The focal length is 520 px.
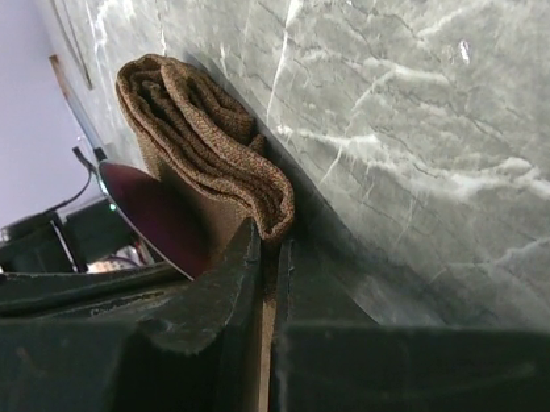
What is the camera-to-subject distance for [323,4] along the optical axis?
92 mm

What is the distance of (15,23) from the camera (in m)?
0.67

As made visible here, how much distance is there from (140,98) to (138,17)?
0.06 m

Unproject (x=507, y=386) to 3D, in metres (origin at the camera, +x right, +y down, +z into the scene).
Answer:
(0.014, 0.011, 0.031)

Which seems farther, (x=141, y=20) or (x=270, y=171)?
(x=141, y=20)

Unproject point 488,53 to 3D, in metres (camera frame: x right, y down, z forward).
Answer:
(0.027, -0.020, 0.064)

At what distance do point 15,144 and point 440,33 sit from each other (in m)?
0.84

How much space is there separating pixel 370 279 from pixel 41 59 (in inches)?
28.63

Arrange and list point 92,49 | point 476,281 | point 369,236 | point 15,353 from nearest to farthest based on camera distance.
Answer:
1. point 15,353
2. point 476,281
3. point 369,236
4. point 92,49

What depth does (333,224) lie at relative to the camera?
0.13 meters

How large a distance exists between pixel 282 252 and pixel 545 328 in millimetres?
55

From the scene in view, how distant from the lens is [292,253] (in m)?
0.11

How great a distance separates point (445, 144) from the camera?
0.261 feet

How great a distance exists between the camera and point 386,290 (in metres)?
0.12

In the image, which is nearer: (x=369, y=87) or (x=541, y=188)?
(x=541, y=188)

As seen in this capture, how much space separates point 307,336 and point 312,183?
0.10 m

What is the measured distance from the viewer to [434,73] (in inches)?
2.93

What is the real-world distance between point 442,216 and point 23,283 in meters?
0.18

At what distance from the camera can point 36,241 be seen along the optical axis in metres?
0.53

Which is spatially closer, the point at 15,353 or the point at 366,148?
the point at 15,353

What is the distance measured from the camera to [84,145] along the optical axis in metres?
0.81

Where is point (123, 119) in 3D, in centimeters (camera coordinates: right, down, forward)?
(-11.1, -6.4, 38.0)

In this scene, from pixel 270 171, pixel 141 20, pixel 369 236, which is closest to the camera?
pixel 369 236
